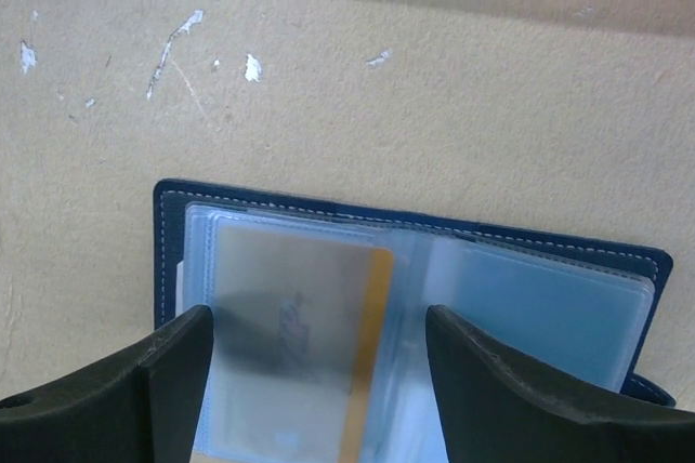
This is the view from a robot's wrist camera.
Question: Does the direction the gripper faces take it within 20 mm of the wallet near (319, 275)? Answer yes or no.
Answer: yes

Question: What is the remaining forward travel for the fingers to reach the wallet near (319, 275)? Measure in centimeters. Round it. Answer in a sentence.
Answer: The forward offset of the wallet near (319, 275) from the gripper's fingertips along the gripper's axis is 1 cm.

